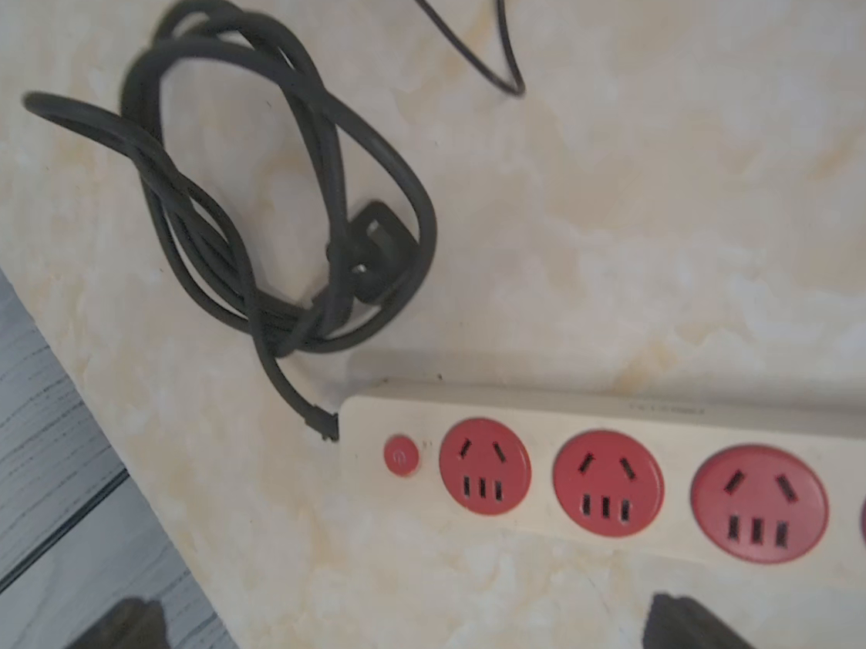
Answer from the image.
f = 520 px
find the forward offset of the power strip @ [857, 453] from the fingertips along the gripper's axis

5.7 cm

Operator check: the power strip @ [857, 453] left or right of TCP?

right

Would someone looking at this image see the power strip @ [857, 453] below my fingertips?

no

